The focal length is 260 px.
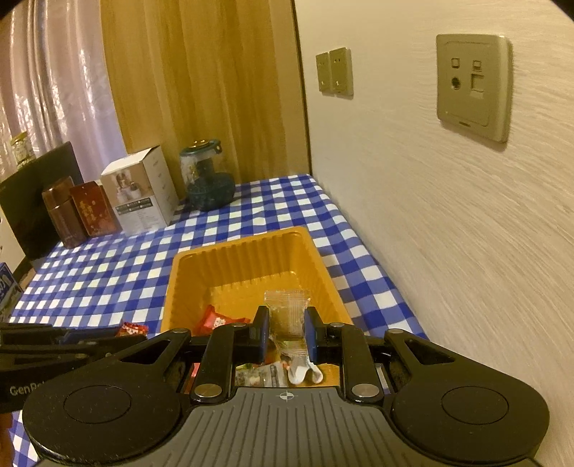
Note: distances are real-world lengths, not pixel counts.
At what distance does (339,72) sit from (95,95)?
4.998ft

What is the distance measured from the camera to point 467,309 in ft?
0.73

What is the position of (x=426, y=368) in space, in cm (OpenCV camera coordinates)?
(3.9, 3.3, 6.1)

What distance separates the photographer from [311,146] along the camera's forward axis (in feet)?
2.35

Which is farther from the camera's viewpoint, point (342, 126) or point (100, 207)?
point (100, 207)

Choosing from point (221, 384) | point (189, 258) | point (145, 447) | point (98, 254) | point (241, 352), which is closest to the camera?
point (145, 447)

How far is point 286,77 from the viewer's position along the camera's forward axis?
0.60m

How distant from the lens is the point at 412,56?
20.3 centimetres

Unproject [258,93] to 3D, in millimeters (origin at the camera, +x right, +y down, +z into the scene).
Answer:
(-70, -405, 615)

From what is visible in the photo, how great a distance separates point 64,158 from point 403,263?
1.22 meters

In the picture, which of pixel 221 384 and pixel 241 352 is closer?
pixel 221 384

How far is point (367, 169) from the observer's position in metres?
0.41

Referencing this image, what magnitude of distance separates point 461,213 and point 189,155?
1.839 feet

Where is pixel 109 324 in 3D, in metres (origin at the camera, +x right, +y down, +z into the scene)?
(-0.309, 0.132, 0.384)

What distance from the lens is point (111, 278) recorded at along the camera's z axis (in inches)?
19.18

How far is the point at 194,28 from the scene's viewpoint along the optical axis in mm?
472

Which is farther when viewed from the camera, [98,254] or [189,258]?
[98,254]

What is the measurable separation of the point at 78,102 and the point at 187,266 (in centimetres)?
159.9

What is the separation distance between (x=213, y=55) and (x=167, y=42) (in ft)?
0.43

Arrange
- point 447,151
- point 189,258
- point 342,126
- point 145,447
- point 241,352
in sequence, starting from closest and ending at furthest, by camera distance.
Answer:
point 145,447 < point 241,352 < point 447,151 < point 189,258 < point 342,126

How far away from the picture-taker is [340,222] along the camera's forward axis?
0.53 m

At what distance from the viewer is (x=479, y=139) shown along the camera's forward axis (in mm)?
164

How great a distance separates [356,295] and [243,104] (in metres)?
0.55
